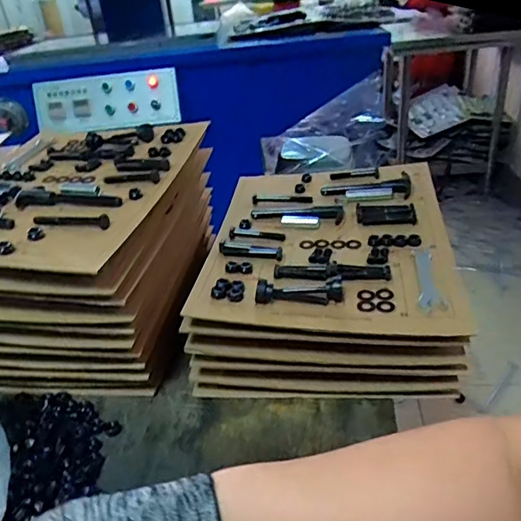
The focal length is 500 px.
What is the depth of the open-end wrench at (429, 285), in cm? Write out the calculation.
Opposite edges: (415, 251), (433, 309)
Actual size across the line of sight: about 6.9 cm
Apparent size = sqrt((433 - 415)^2 + (309 - 251)^2) = 61 px
Depth = focal length * actual size / apparent size = 500 * 6.9 / 61 = 56.6 cm
